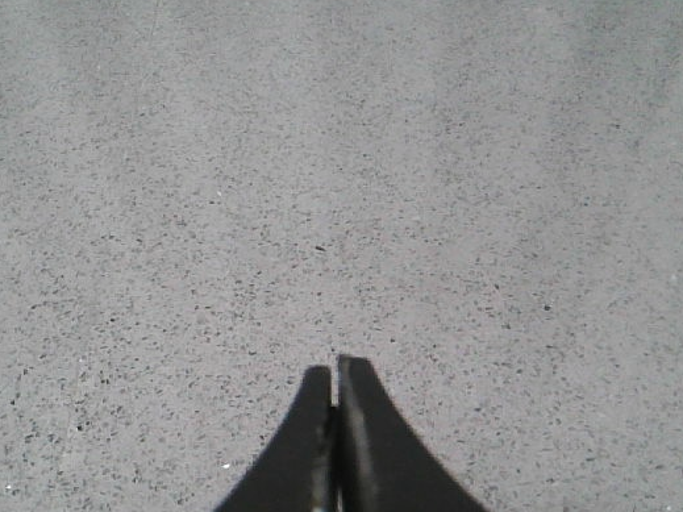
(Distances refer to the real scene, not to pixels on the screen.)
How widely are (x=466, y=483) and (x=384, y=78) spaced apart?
0.319 m

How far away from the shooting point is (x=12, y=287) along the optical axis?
35.4cm

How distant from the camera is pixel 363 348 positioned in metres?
0.325

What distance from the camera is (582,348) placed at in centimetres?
32.6

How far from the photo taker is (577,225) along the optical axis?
385mm

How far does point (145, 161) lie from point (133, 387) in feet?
0.575

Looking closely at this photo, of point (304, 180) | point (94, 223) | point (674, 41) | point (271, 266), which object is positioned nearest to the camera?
point (271, 266)

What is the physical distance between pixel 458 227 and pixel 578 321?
0.284 ft

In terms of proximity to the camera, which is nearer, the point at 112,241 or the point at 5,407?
the point at 5,407

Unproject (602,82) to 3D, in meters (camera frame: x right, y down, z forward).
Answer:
(0.195, -0.130, 0.488)

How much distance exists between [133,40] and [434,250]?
33.6 centimetres

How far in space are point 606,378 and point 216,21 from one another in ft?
1.415

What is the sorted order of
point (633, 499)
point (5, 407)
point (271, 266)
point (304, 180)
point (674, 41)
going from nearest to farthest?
point (633, 499) → point (5, 407) → point (271, 266) → point (304, 180) → point (674, 41)

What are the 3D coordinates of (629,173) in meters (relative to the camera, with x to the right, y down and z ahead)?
(0.183, -0.053, 0.416)

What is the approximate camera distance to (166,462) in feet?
0.936

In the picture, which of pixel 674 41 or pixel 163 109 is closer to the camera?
pixel 163 109

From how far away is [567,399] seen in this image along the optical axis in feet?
1.005

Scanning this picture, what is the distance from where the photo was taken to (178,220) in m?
0.389

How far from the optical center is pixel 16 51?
20.82 inches

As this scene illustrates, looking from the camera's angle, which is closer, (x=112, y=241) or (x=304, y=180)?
(x=112, y=241)

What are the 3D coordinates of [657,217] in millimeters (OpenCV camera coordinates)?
(186, -23, 389)

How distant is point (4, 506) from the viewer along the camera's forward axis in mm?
273

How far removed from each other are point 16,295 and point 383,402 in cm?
31.1
